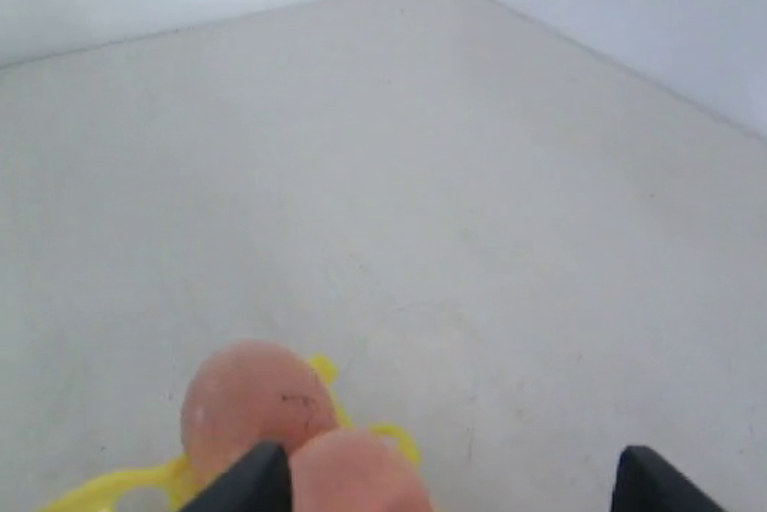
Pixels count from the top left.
With the picture turned half a revolution, where would the gripper lie relative to the brown egg located at column 252, row 394, left or right?

left

If the hand sits mid-frame, which side of it, right or left, has more room to spare because of the brown egg located at column 252, row 394?

right

